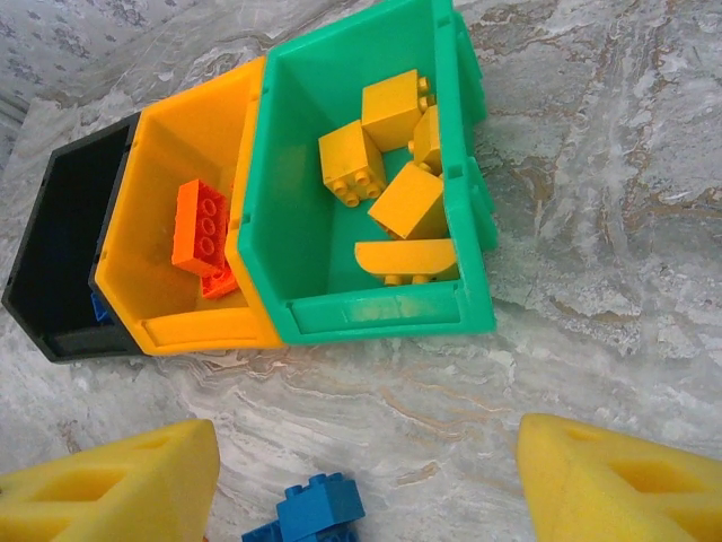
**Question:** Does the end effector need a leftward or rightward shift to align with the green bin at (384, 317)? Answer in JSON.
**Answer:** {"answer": "right"}

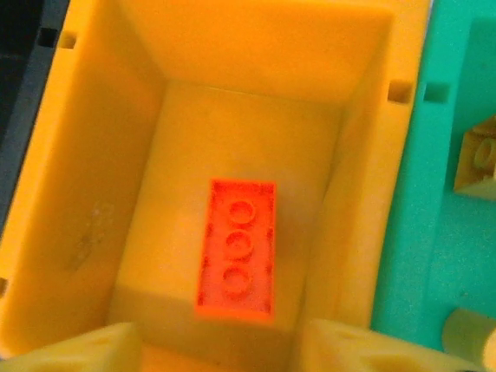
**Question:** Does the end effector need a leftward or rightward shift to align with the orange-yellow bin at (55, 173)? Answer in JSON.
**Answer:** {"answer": "left"}

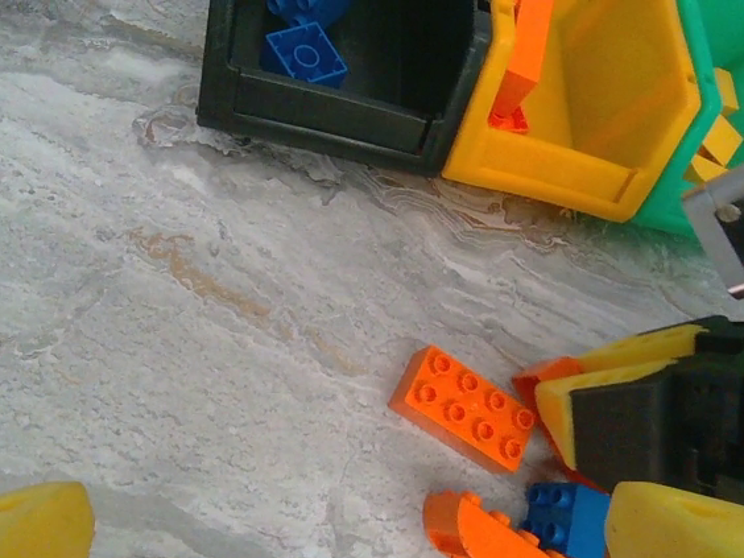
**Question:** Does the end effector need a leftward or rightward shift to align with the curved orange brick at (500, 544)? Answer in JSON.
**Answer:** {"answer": "right"}

